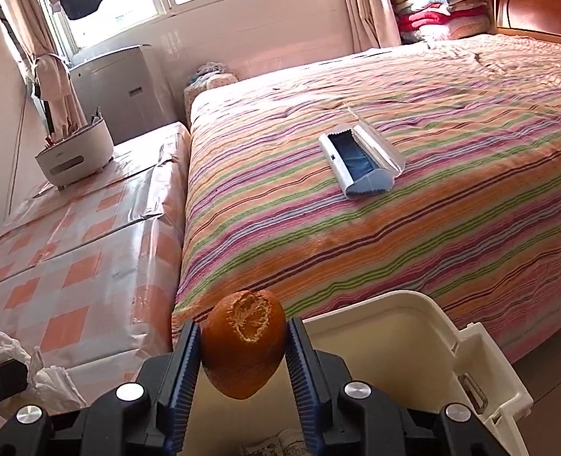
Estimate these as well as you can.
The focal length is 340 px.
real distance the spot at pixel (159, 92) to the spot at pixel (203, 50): 62.2 cm
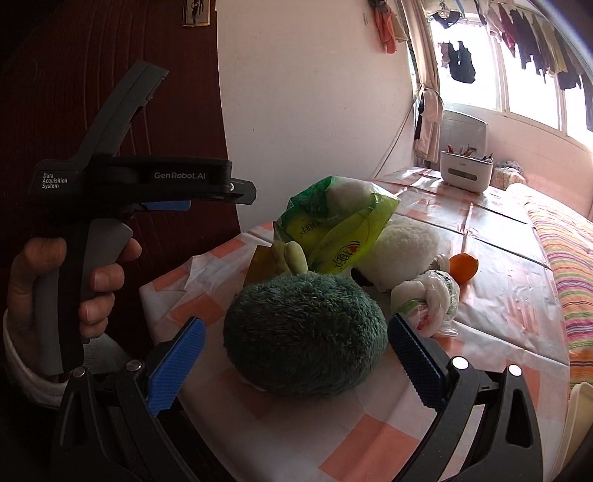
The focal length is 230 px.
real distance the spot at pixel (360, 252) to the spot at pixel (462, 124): 214.0 cm
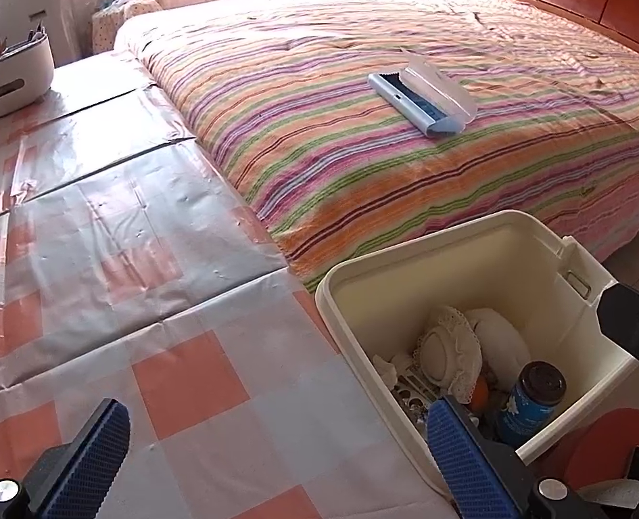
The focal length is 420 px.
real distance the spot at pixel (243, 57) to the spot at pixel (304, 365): 61.5 cm
